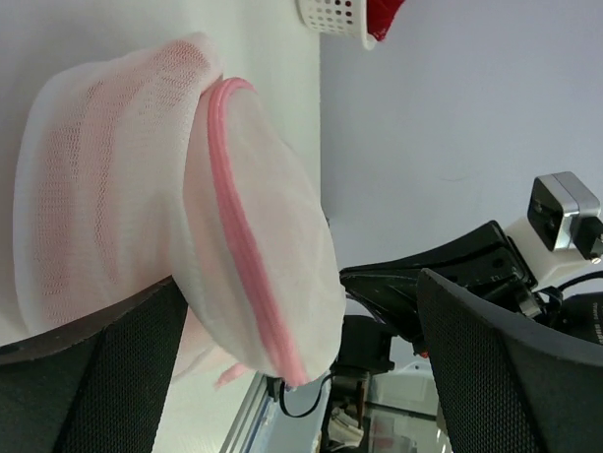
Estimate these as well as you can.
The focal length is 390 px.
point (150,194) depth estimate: 13 cm
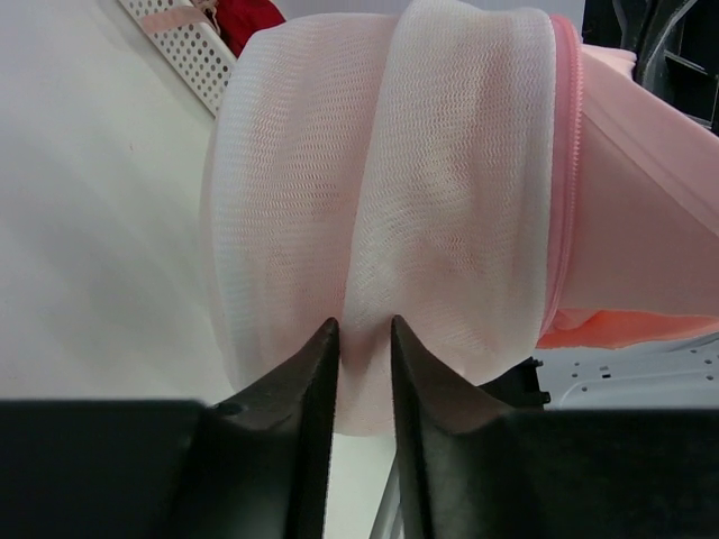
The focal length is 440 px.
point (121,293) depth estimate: 34 cm
